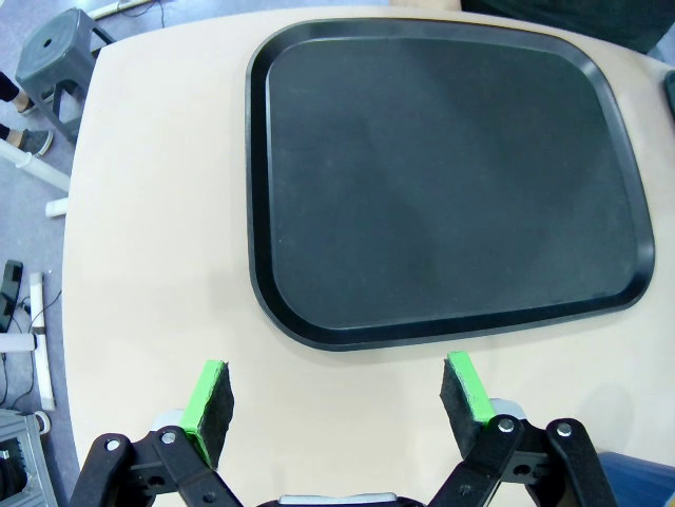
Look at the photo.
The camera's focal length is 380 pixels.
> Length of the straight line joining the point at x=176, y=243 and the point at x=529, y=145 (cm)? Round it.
about 29 centimetres
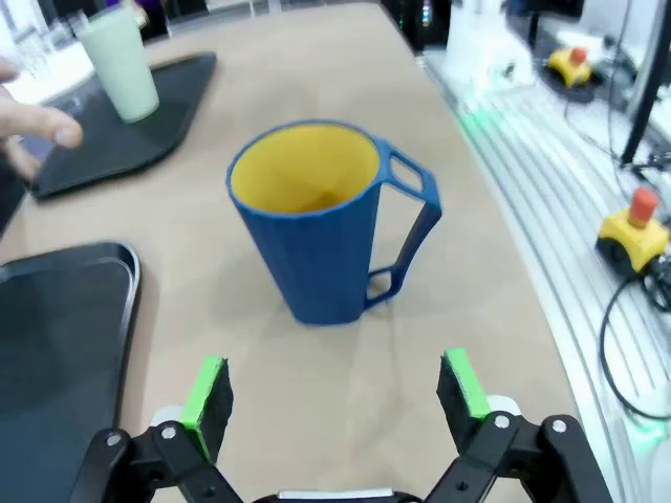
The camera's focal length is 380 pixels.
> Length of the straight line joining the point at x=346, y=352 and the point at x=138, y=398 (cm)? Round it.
about 15 centimetres
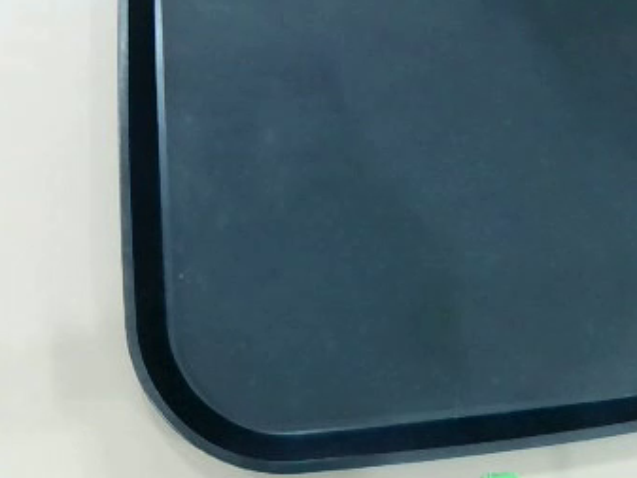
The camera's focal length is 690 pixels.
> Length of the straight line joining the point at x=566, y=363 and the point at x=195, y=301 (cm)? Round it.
about 15 centimetres
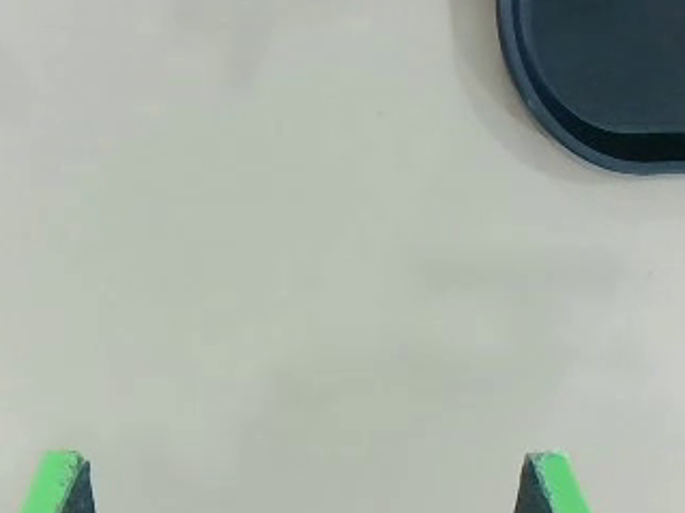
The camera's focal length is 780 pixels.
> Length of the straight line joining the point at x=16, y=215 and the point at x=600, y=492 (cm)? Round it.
about 27 centimetres
